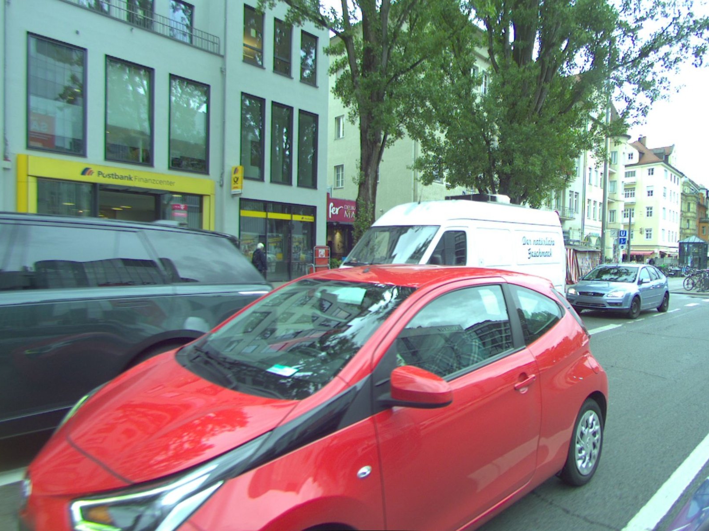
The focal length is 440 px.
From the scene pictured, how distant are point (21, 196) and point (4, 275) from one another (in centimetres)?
1357

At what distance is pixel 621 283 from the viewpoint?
11.7 metres

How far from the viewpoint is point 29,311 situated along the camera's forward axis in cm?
303

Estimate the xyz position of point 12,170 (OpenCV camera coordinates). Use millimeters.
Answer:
(-10489, -2827, 13798)

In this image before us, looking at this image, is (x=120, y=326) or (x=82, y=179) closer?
(x=120, y=326)

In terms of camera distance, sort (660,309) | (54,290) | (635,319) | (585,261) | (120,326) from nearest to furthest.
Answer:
(54,290), (120,326), (635,319), (660,309), (585,261)

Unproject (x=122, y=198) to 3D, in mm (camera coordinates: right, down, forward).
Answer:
(-9178, -2559, 17673)

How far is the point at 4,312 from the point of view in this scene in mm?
2969

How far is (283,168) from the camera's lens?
24058 mm

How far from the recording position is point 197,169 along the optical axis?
19228 millimetres

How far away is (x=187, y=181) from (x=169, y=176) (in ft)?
2.29

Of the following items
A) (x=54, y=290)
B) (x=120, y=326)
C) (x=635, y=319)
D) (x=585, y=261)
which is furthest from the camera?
(x=585, y=261)

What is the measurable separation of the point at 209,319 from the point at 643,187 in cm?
8906

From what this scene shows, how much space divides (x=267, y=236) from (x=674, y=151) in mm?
85868

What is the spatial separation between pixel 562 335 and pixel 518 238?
2.55 meters

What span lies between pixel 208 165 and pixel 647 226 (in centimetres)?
8021

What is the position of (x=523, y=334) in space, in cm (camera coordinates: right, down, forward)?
(347, 137, 894)

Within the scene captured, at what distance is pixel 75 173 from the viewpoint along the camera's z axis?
14.7 metres

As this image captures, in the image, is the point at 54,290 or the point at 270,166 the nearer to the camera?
the point at 54,290

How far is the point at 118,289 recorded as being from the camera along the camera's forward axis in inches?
135

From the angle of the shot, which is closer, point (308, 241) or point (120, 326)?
point (120, 326)

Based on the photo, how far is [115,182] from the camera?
15.6m

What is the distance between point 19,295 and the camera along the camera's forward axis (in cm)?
301
